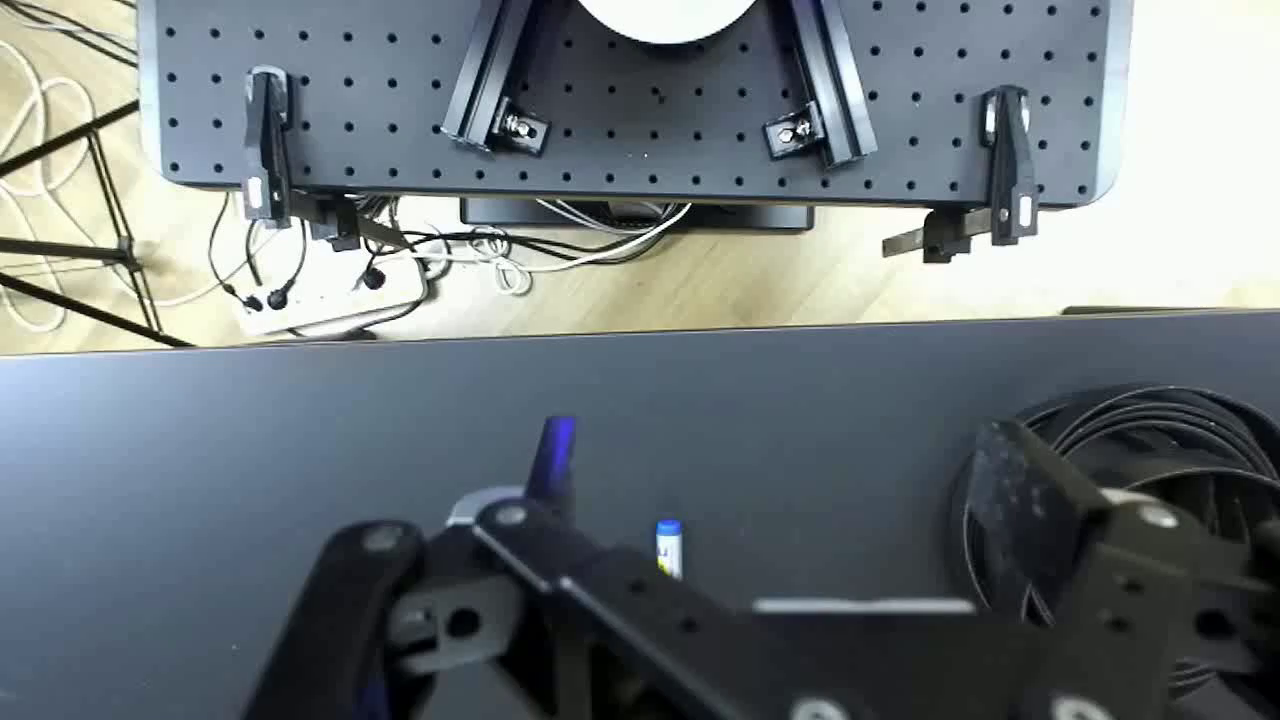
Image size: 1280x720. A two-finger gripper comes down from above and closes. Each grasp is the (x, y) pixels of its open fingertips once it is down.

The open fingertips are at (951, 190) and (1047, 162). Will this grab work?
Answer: Yes

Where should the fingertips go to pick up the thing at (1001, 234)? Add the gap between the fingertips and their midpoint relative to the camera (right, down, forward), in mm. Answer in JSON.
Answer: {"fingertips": [[964, 171], [1044, 180]], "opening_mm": 56, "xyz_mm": [249, -130, 508]}

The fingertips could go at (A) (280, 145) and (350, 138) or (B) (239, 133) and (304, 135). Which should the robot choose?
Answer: B

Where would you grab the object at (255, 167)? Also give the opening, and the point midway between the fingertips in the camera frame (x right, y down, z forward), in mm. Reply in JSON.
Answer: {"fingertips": [[238, 154], [308, 153]], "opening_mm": 48, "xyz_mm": [-255, -144, 505]}

